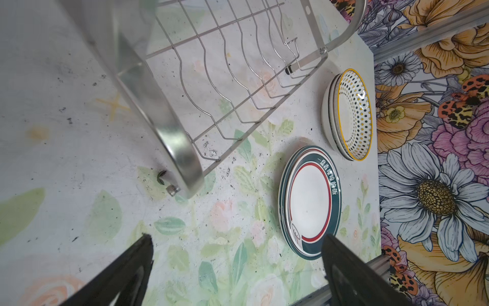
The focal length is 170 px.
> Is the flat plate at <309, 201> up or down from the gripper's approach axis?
It's down.
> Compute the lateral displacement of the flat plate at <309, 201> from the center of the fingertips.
Maybe 5.6 in right.
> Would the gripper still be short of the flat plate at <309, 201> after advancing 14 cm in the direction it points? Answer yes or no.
Yes.
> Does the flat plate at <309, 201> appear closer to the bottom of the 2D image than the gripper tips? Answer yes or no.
No.
